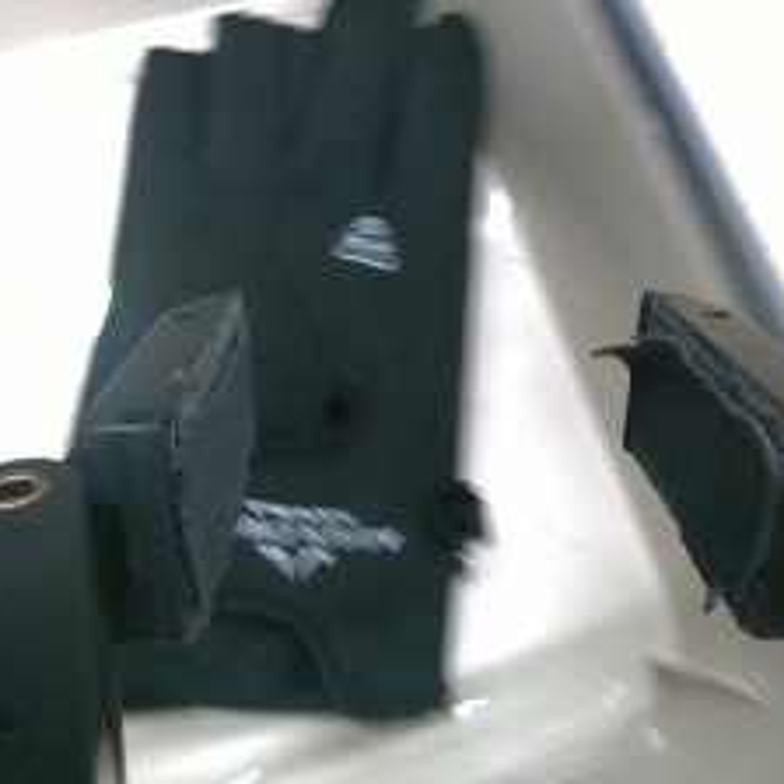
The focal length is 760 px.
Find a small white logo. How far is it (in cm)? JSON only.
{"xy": [295, 533], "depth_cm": 18.5}
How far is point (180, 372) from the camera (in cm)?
8.6
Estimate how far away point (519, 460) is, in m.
0.226
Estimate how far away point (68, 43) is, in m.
0.248
